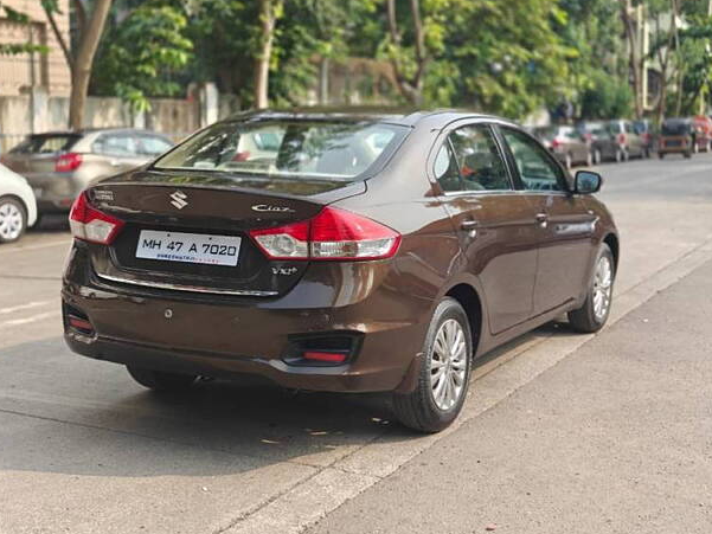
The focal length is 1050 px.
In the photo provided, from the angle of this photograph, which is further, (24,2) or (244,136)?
(24,2)

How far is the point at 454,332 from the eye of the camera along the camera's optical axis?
5.27 meters

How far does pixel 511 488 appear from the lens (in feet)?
14.8

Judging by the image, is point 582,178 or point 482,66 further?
point 482,66

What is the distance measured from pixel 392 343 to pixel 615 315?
4261mm

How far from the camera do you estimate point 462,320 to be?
5348mm

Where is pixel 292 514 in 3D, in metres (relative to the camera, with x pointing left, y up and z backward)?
(0.25, -0.96, -4.09)

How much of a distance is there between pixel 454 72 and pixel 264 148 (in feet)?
92.6

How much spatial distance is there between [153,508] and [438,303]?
1720 mm

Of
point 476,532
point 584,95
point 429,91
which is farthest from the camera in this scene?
point 584,95

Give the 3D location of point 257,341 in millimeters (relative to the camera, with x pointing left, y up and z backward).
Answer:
(428, -325, -4574)

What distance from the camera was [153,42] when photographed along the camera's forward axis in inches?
891

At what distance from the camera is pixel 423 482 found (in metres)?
4.51

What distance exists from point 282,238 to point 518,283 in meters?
2.00

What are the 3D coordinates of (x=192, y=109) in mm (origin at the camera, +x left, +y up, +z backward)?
(4143, 3994, -26654)

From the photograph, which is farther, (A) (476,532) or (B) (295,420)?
(B) (295,420)

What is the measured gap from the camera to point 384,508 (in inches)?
165

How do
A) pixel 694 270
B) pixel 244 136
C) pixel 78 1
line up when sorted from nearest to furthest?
pixel 244 136
pixel 694 270
pixel 78 1

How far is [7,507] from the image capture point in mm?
4104

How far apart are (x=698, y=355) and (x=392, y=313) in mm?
3305

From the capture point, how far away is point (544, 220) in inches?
254

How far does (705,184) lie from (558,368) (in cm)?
2013

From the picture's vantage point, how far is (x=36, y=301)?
878 centimetres
